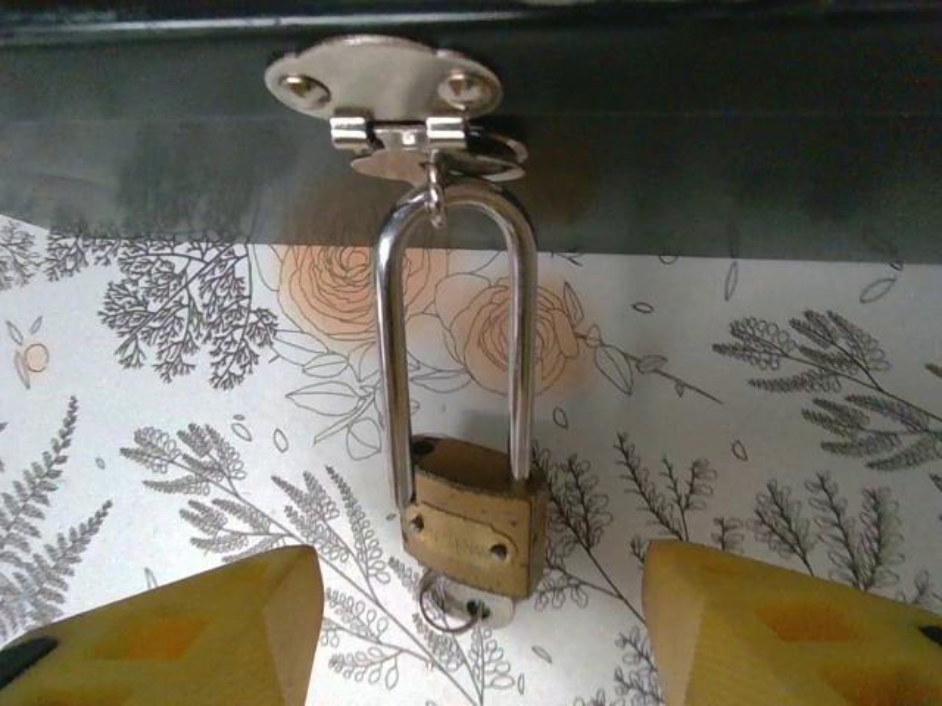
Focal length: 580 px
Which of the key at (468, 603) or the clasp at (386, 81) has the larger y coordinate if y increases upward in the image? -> the clasp
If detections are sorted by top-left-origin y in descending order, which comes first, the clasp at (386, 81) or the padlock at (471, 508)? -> the padlock
